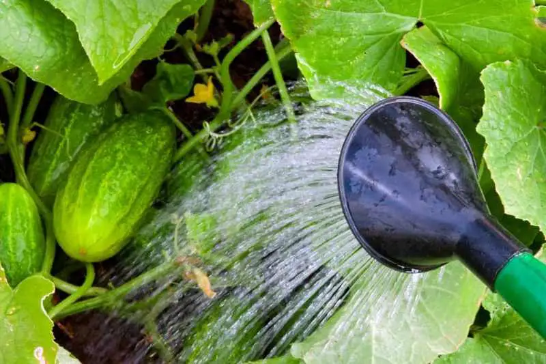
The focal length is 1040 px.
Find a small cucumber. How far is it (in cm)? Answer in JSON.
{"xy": [113, 185], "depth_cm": 69.2}
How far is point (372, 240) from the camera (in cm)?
56.3
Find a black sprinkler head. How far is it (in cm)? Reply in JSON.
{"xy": [418, 192], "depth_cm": 55.0}
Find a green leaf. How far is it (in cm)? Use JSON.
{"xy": [397, 318], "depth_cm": 67.7}
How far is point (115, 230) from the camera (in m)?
0.69
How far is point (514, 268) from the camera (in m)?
0.50
